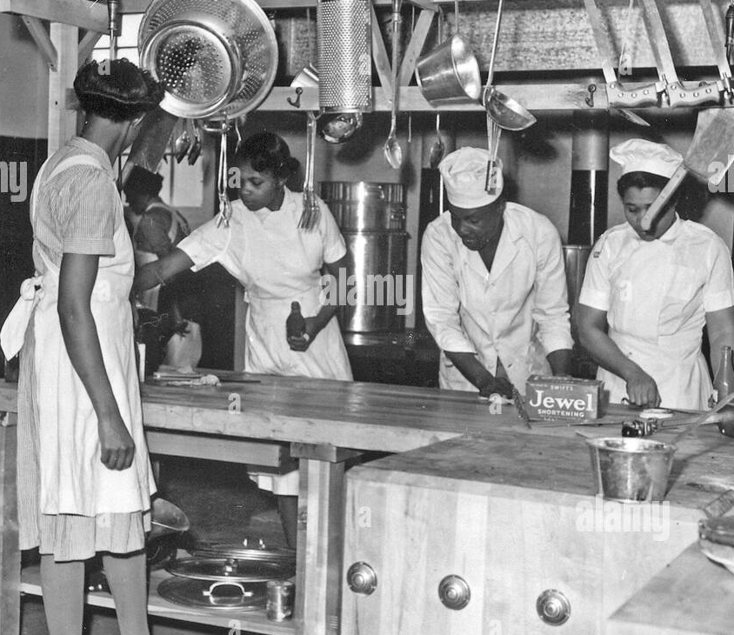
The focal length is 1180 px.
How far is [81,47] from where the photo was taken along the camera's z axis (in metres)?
4.16

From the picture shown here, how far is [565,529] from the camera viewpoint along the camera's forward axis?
83.6 inches

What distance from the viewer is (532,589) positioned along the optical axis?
6.98ft

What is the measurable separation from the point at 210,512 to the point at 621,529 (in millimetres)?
4198

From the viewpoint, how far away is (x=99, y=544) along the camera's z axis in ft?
9.85

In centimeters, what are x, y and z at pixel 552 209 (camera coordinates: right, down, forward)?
(95, -55, 604)

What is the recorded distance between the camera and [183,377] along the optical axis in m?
3.71

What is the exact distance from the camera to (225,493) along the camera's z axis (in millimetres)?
6507

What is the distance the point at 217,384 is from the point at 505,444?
126cm

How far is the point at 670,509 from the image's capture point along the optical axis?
2.11 m

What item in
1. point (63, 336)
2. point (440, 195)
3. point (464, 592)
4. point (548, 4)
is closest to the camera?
point (464, 592)

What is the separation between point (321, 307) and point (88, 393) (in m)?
1.55

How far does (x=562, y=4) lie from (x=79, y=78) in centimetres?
241

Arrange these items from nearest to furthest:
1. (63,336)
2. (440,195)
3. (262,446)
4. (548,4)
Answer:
1. (63,336)
2. (262,446)
3. (548,4)
4. (440,195)

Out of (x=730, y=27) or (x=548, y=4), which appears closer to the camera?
(x=730, y=27)

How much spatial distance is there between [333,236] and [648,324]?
1194 millimetres

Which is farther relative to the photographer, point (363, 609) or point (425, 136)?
point (425, 136)

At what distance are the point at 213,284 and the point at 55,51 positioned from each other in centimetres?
291

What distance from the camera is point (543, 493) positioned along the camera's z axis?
216 centimetres

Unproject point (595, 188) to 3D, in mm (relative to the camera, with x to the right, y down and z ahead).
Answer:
(1035, -585, 5364)

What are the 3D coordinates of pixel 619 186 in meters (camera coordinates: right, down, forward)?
(0.82, -0.42, 3.82)

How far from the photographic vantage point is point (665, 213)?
150 inches
